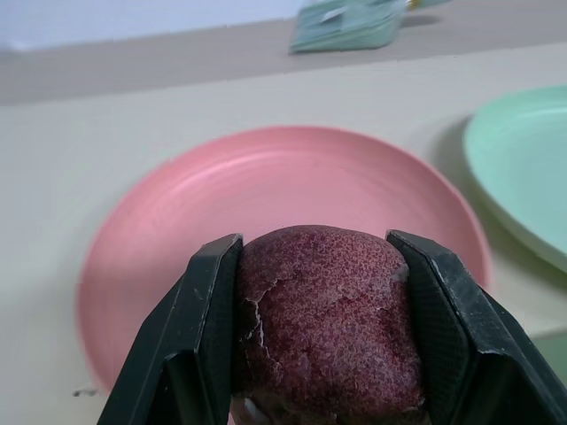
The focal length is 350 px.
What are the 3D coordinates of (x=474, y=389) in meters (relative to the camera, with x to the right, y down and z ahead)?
(0.033, 0.030, 0.060)

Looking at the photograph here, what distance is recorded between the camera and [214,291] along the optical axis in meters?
0.071

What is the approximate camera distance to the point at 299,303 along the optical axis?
75mm

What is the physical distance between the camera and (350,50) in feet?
1.312

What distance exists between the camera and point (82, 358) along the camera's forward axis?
0.530ft

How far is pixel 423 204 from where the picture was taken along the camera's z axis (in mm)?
201

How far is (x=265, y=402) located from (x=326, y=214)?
14.9 centimetres

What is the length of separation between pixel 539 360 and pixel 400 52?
15.35 inches

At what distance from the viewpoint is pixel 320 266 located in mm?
81

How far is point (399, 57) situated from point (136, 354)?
1.297 feet

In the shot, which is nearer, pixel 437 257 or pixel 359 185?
pixel 437 257

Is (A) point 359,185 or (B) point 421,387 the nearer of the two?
(B) point 421,387

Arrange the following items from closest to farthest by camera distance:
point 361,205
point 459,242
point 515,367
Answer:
point 515,367 → point 459,242 → point 361,205

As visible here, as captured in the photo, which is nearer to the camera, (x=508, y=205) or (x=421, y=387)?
(x=421, y=387)

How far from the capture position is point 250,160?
0.251m

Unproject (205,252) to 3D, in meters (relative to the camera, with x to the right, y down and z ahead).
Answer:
(-0.019, 0.009, 0.084)

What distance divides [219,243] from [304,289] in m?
0.028

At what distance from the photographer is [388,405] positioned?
6.5 centimetres

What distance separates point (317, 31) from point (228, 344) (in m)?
0.437

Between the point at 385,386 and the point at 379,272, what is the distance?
2.5 centimetres

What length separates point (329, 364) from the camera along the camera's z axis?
67 millimetres

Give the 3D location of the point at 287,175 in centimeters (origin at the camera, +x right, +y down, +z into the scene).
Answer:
(0.3, -2.6, 23.9)

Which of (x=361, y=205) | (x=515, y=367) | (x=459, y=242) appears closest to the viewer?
(x=515, y=367)
